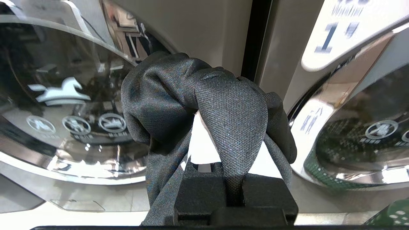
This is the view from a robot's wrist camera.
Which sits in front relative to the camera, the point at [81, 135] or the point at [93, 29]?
Of the point at [93, 29] and the point at [81, 135], the one nearer the lens is the point at [93, 29].
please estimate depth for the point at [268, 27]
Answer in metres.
In camera coordinates, the point at [268, 27] has a depth of 0.305m.
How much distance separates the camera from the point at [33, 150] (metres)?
Seen from the camera, the point at [33, 150] lies at a depth of 0.508m.
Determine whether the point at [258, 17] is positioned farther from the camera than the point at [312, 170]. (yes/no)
no
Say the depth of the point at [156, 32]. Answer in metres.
The scene depth at the point at [156, 32] is 0.294m.
